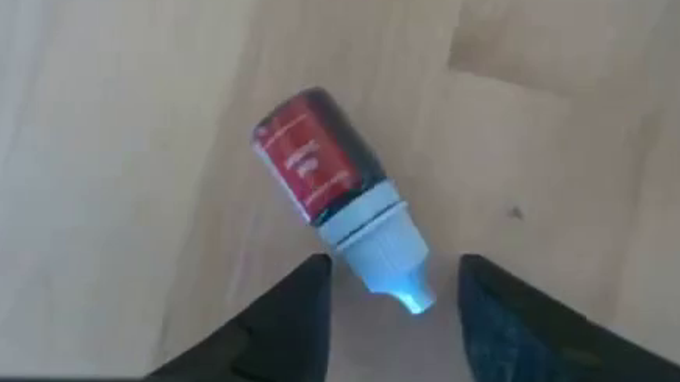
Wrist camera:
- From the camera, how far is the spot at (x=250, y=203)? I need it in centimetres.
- 11.6 cm
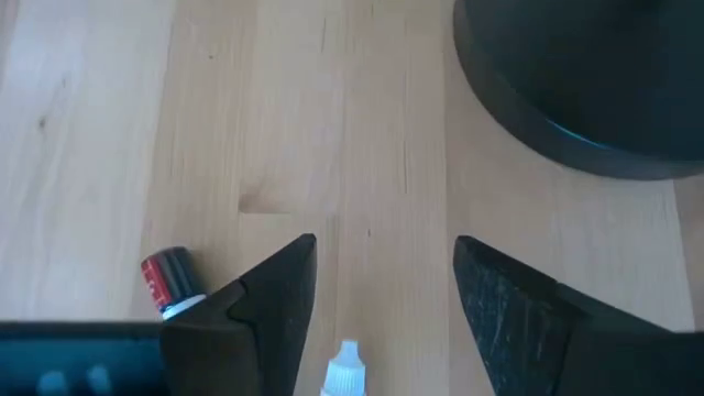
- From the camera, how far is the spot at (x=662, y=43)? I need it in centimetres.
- 13.3 cm
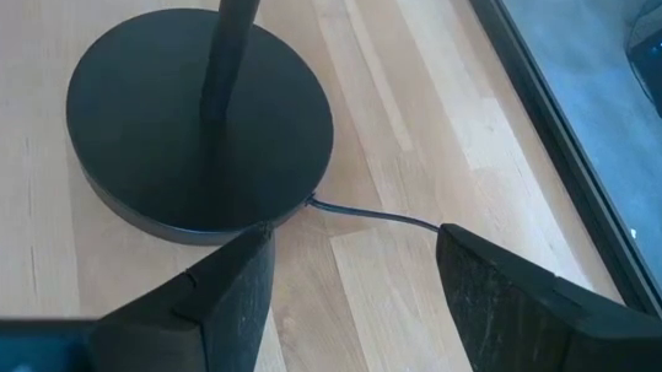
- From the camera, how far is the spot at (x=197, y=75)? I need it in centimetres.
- 23.7 cm
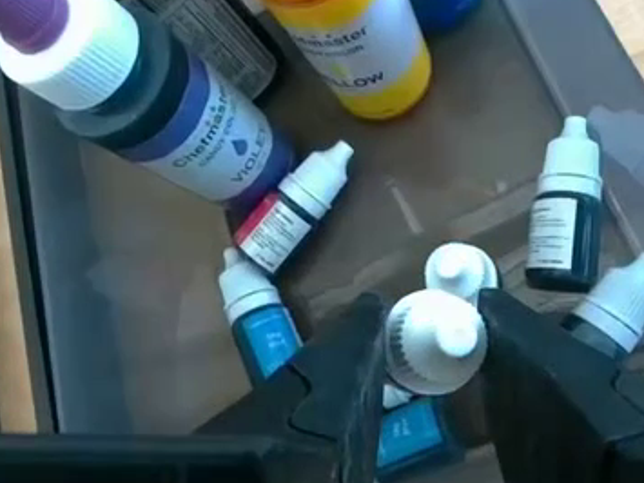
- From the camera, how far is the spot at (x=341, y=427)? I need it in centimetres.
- 6.2 cm
